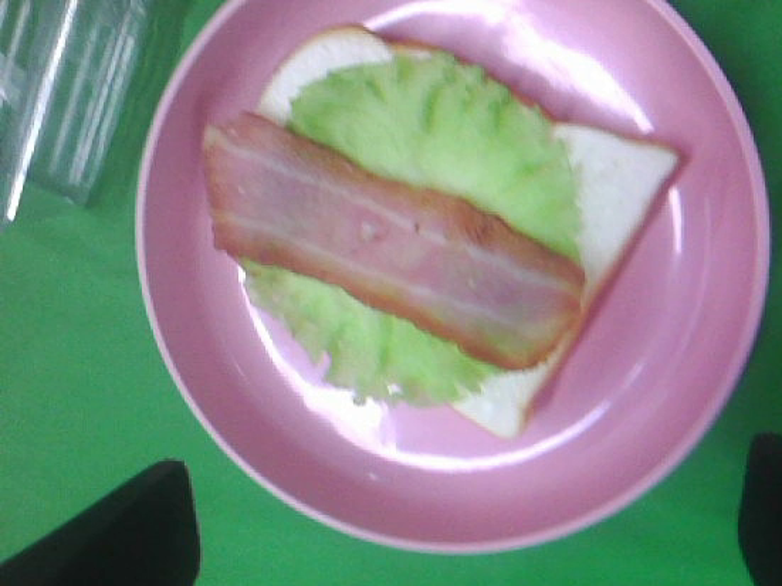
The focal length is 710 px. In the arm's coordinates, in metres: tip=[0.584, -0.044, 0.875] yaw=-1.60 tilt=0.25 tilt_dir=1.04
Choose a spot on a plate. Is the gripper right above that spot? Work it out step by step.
Plate: at (402, 476)
Spot straight below the gripper: (519, 336)
Offset right in the image: about -0.043 m
Offset up in the image: about -0.063 m
Image right, in the arm's axes = (cos(yaw), sin(yaw)) = (cos(-1.60), sin(-1.60)) = (-0.029, -1.000)
Image up, in the arm's axes = (-sin(yaw), cos(yaw)) = (1.000, -0.029)
Move = offset right * image right + offset up * image up = -0.043 * (-0.029, -1.000) + (-0.063) * (1.000, -0.029) = (-0.062, 0.045) m
New position = tip + move = (0.584, -0.044) + (-0.062, 0.045) = (0.522, 0.001) m
Distance to move = sqrt((-0.062)^2 + 0.045^2) = 0.077 m
Lined up (within 0.02 m)? 0.077 >= 0.02, so no
